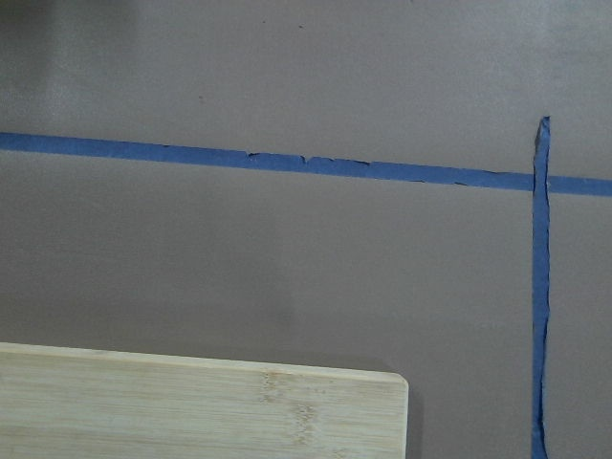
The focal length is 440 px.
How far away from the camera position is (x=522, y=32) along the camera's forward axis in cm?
26.4

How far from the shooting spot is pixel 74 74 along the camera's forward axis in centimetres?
25.0

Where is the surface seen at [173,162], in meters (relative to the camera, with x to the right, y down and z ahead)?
(-0.074, -0.039, 0.246)

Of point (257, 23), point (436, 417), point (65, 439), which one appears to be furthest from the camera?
point (257, 23)

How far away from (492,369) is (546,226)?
86 mm

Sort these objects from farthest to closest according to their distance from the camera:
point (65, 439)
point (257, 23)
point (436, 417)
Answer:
point (257, 23), point (436, 417), point (65, 439)

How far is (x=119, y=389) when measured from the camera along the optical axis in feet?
0.71

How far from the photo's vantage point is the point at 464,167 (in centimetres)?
25.2

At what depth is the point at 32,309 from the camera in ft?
0.76

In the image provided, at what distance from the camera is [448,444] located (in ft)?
0.77

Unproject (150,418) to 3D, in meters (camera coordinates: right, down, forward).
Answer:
(-0.075, 0.090, 0.214)

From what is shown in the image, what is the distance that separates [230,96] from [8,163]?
0.13m

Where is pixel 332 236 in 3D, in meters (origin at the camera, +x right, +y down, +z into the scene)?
(0.014, 0.003, 0.245)

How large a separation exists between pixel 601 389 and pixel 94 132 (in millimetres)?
312

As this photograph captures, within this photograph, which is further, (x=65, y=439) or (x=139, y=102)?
(x=139, y=102)

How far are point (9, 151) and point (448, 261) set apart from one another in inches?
9.81

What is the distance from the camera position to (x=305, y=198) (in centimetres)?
24.7

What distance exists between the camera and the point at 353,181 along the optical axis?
24.9 centimetres

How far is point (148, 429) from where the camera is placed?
8.40 inches

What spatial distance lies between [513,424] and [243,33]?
0.862 ft

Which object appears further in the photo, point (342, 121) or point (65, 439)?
point (342, 121)

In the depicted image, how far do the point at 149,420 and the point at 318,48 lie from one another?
21.8 cm
